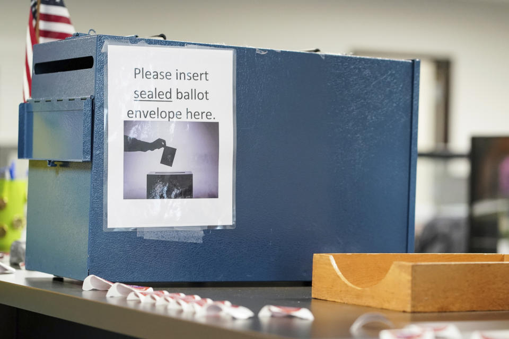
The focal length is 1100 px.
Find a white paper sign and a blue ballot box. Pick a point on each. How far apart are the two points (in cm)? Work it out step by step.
White paper sign: at (169, 137), depth ≈ 165.0 cm
Blue ballot box: at (257, 151), depth ≈ 171.7 cm
Gap in the image plane ≈ 13.2 cm
Depth gap = 171.7 - 165.0 = 6.7 cm
Straight-line distance = √(gap in the image plane² + depth gap²) = √(13.2² + 6.7²) = 14.8 cm
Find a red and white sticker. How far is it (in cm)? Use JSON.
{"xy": [285, 312], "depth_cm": 137.8}
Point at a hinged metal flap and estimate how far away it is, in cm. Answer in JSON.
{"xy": [55, 129], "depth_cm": 168.6}
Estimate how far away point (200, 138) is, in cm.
167.3
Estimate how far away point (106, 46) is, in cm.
163.4
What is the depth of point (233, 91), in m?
1.701
